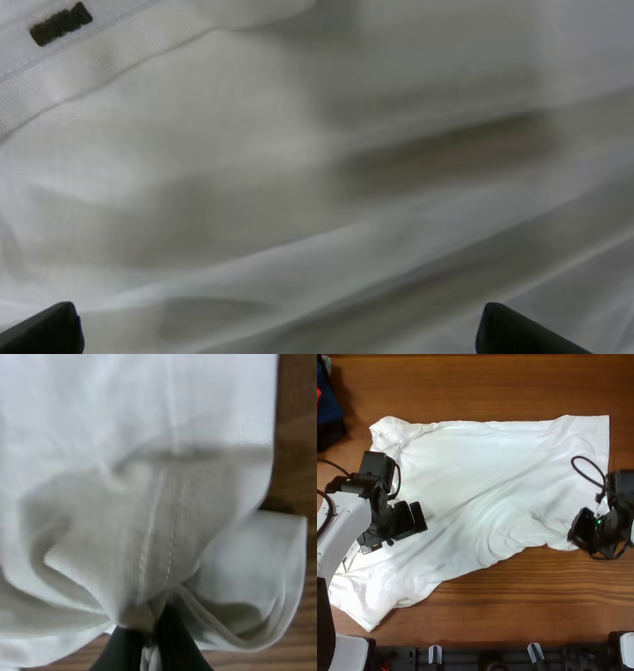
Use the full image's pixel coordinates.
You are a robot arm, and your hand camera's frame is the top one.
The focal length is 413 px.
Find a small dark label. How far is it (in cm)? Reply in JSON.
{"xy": [61, 23], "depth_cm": 9.8}
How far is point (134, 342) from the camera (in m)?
0.149
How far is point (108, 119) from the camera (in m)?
0.110
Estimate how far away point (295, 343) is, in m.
0.159
